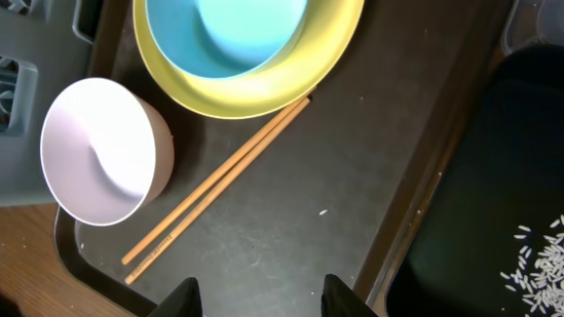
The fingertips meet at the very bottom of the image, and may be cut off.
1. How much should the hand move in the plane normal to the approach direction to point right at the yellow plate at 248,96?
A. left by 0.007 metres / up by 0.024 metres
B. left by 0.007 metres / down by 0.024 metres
A
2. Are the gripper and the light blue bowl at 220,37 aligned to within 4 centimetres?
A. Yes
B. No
B
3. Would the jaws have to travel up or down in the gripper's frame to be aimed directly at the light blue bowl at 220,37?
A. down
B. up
B
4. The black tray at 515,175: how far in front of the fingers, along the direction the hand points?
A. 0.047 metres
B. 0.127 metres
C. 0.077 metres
B
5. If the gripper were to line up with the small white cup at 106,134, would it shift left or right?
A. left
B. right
A
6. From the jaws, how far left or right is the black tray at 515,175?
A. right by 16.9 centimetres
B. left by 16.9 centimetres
A
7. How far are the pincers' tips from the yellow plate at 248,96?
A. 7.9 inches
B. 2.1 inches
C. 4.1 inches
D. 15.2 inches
A
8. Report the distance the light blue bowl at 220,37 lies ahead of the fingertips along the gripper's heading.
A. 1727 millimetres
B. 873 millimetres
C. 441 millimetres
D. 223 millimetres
D
